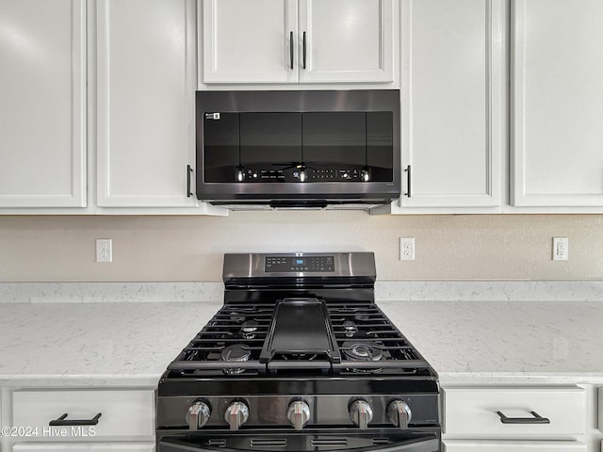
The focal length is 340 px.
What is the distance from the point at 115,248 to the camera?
1.67 m

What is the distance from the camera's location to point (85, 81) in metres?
1.34

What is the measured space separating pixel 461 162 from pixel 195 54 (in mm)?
1127

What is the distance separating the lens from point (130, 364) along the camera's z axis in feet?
3.18

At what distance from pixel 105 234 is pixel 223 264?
2.01 feet

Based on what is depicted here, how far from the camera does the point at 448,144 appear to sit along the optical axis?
1.33 metres

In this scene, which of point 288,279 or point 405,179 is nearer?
point 405,179

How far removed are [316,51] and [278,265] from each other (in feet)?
3.02

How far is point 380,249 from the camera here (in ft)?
5.47

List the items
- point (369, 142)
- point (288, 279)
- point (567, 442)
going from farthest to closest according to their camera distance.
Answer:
1. point (288, 279)
2. point (369, 142)
3. point (567, 442)

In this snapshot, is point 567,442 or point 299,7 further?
point 299,7

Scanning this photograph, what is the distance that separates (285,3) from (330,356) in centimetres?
127

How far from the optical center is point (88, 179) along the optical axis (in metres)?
1.36

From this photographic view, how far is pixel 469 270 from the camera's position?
1663 millimetres

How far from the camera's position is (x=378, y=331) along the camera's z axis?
1.18m

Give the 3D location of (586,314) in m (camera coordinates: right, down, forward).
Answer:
(1.20, 0.38, 1.43)

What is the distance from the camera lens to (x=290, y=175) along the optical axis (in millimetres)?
1271

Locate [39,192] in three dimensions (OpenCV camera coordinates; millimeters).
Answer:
(-1043, -133, 1347)

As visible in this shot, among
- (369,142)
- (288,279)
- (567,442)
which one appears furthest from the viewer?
(288,279)

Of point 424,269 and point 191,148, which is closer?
point 191,148

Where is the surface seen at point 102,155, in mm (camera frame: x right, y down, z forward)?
(-787, -277, 1338)

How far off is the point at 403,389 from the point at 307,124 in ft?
3.06

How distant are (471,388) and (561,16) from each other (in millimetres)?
1430
